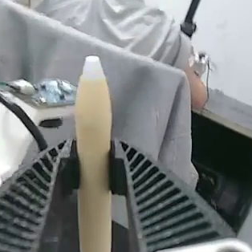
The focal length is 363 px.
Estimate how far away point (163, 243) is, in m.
0.08
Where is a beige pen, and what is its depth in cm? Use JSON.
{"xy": [93, 112], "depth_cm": 12.0}
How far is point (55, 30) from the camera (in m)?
0.72
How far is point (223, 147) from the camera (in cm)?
149.5
